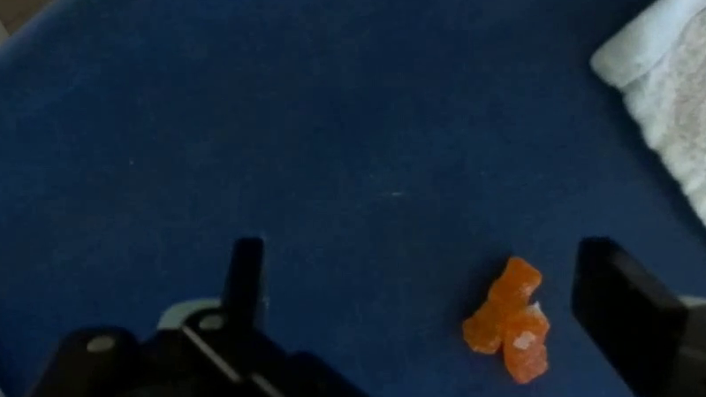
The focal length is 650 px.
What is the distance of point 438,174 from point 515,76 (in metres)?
0.04

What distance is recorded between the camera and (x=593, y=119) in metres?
0.19

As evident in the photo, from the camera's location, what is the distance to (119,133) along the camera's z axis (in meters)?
0.19

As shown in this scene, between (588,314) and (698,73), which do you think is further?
(698,73)

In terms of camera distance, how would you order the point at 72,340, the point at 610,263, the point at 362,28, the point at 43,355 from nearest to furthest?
the point at 72,340, the point at 610,263, the point at 362,28, the point at 43,355

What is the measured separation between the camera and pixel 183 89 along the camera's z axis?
0.626 ft

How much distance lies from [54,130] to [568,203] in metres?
0.16

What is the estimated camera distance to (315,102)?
192 millimetres

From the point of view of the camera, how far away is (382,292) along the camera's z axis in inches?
8.11

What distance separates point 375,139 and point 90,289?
0.342 ft

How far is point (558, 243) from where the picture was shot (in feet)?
0.66

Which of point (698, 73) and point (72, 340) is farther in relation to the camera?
point (698, 73)

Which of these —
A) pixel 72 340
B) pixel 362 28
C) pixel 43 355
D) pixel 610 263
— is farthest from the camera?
pixel 43 355

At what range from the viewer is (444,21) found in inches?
7.34

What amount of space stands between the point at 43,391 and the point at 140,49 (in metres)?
0.12

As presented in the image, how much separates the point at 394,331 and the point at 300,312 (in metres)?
0.03

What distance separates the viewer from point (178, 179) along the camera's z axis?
0.20m

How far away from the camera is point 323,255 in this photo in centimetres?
20.3

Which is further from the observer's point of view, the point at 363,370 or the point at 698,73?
the point at 363,370

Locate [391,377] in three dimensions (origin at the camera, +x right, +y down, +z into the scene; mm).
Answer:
(12, 58, 213)

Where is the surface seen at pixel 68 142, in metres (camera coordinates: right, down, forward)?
(-0.088, -0.017, 0.195)

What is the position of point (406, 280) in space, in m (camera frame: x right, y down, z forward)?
(0.016, 0.026, 0.205)

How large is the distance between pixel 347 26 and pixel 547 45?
0.06 meters
